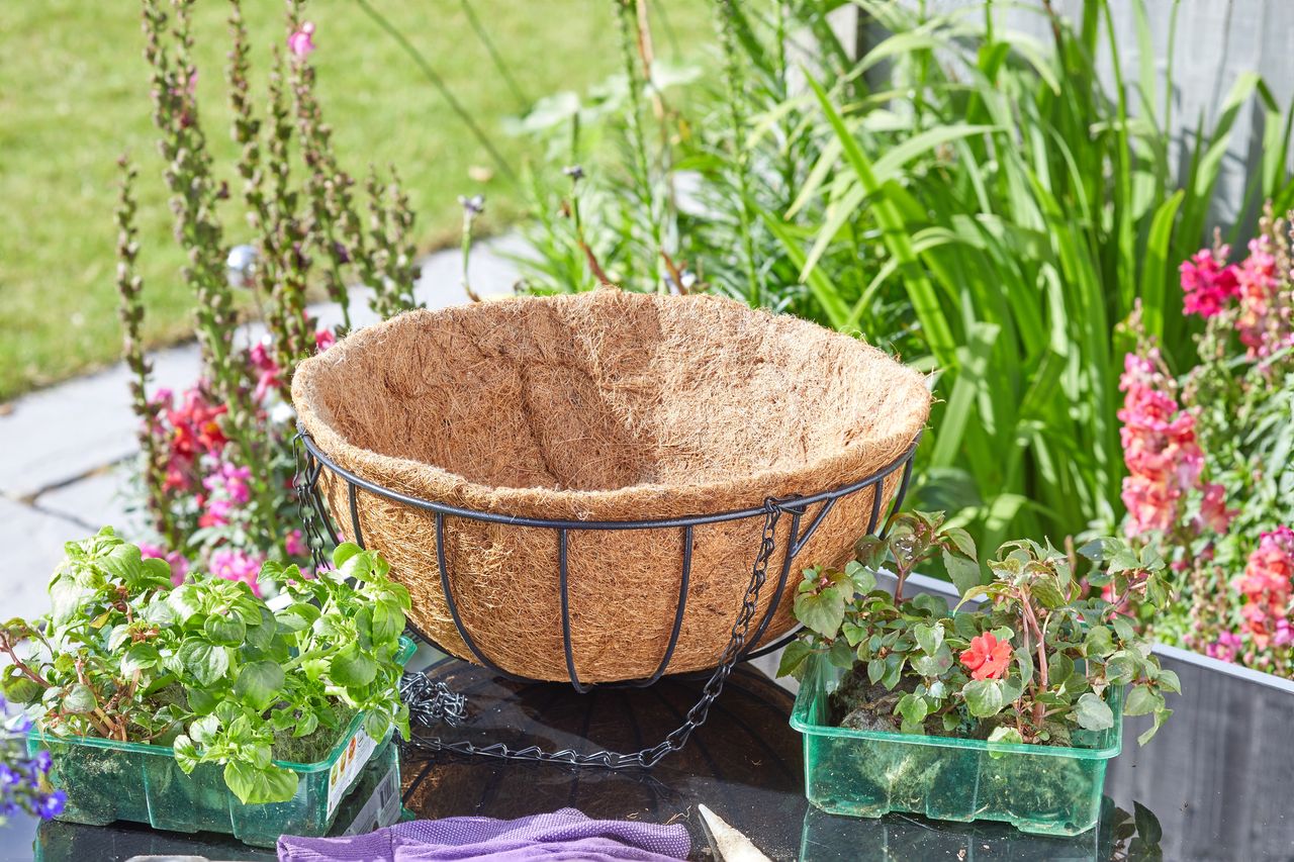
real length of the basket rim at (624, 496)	311 mm
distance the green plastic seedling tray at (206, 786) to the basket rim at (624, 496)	268 mm
